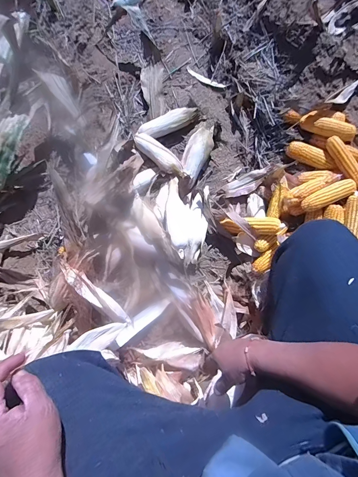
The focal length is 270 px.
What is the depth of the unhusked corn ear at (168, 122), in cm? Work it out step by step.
Endpoints: (146, 134), (198, 108)
Actual size: about 20.0 cm
Size in pixels = sqrt((198 - 146)^2 + (134 - 108)^2) = 58 px
Distance = focal length * actual size / size in pixels = 270 * 20.0 / 58 = 93.1 cm
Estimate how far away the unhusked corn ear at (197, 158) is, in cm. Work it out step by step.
Endpoints: (213, 125), (188, 175)
Actual size: about 18.6 cm
Size in pixels = sqrt((213 - 188)^2 + (175 - 125)^2) = 56 px
Distance = focal length * actual size / size in pixels = 270 * 18.6 / 56 = 89.7 cm
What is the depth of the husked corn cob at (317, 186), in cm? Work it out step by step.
Endpoints: (290, 198), (339, 174)
Actual size: about 16.2 cm
Size in pixels = sqrt((339 - 290)^2 + (198 - 174)^2) = 55 px
Distance = focal length * actual size / size in pixels = 270 * 16.2 / 55 = 79.5 cm
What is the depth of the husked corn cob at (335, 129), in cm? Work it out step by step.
Endpoints: (313, 123), (356, 134)
Actual size: about 13.6 cm
Size in pixels = sqrt((356 - 313)^2 + (134 - 123)^2) = 44 px
Distance = focal length * actual size / size in pixels = 270 * 13.6 / 44 = 83.5 cm
